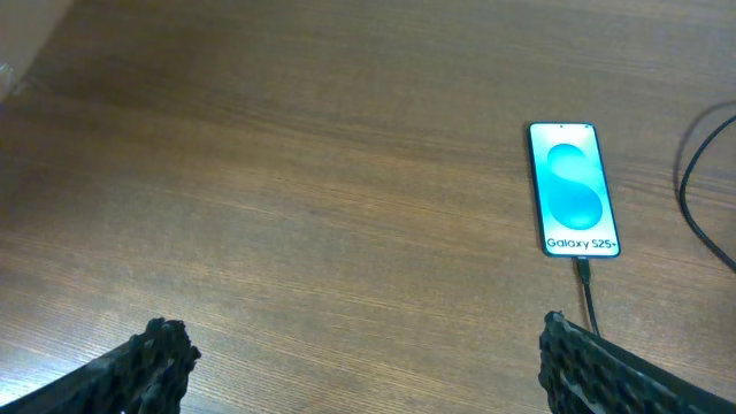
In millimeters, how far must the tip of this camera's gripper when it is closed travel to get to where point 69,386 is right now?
59

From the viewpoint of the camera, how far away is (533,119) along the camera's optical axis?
0.44m

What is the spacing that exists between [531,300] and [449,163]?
0.17 meters

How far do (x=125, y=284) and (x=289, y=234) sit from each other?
174 millimetres

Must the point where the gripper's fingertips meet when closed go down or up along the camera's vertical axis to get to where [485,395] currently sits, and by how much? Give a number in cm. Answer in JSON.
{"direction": "down", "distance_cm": 13.5}

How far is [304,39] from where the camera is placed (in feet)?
1.62

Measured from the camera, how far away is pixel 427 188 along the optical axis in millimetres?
411

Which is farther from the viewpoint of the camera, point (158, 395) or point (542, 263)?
point (542, 263)

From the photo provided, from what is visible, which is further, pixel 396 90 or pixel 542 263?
pixel 396 90

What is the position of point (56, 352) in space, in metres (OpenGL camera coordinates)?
(-0.303, -0.140, -0.358)

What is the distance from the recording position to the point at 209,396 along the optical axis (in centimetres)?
34.1

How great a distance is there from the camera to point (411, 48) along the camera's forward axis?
0.48m

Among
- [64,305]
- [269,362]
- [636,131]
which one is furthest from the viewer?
[636,131]

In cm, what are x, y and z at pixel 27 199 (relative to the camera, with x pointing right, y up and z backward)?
(-38.8, 0.9, -41.9)

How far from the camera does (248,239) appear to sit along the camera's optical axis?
0.40 m

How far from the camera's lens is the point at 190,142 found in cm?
44.1

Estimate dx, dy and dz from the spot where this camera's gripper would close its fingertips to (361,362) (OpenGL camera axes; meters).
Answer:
(-0.006, -0.111, -0.253)

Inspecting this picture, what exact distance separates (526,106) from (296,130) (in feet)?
0.91

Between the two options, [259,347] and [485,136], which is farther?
[485,136]

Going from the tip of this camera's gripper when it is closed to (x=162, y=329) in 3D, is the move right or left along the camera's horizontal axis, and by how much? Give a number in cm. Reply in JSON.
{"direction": "left", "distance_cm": 4.6}

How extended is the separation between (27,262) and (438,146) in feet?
1.52

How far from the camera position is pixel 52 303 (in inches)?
14.78

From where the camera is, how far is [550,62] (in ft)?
1.54

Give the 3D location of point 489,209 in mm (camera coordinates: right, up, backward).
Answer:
(129, -2, -400)

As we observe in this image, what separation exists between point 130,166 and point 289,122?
7.50 inches

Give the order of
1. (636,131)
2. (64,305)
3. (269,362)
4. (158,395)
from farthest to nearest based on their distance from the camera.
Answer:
(636,131), (64,305), (269,362), (158,395)

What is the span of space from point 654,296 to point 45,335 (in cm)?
60.0
